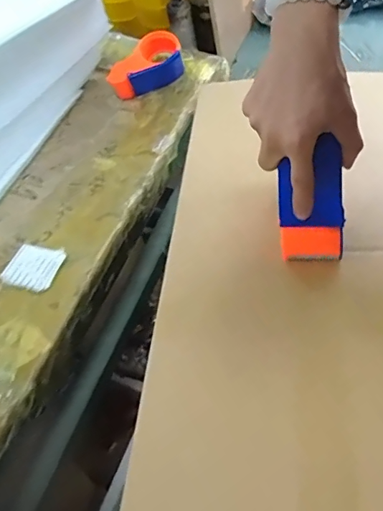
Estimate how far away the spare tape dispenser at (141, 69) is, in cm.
87.7
